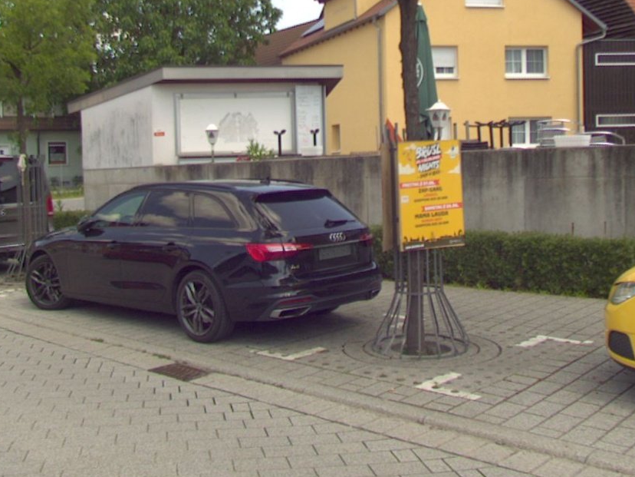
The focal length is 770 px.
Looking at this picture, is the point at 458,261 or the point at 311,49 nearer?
the point at 458,261

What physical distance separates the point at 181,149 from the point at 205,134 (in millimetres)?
1730

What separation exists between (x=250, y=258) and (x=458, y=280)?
4065 millimetres

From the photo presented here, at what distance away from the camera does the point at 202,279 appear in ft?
22.4

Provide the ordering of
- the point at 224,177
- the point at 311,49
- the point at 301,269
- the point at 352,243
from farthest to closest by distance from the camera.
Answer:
the point at 311,49, the point at 224,177, the point at 352,243, the point at 301,269

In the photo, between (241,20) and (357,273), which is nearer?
(357,273)

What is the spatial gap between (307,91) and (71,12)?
578 centimetres

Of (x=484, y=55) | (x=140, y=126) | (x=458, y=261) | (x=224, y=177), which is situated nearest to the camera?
(x=458, y=261)

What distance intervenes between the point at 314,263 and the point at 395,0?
229 cm

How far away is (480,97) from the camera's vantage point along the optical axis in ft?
99.0

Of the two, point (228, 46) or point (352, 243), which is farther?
point (228, 46)

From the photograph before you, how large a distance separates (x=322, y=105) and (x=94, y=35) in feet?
19.2

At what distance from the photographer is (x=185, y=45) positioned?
37.9m

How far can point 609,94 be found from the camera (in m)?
32.0

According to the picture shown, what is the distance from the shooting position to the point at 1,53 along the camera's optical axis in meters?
10.1

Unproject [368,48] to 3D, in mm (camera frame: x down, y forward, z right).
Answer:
(-7441, 30467, 2052)

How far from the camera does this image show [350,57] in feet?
105

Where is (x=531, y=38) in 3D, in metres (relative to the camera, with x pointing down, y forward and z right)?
(-7.74, 30.48, 8.50)

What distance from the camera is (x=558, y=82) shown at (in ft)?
101

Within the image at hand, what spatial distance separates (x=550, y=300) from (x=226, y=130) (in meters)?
8.61

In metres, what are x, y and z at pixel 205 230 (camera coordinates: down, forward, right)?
(-0.07, 6.97, -1.02)

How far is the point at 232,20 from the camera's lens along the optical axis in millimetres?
43425

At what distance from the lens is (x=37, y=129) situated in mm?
40114
